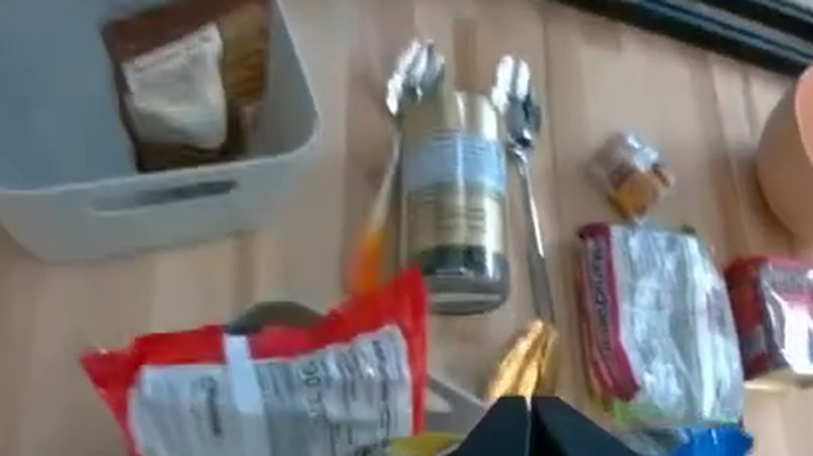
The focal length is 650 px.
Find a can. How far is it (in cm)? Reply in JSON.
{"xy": [451, 125], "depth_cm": 34.6}
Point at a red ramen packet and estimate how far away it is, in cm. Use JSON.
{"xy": [248, 411], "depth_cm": 21.0}
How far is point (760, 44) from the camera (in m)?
0.55
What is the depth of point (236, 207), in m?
0.30
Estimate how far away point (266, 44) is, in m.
0.28
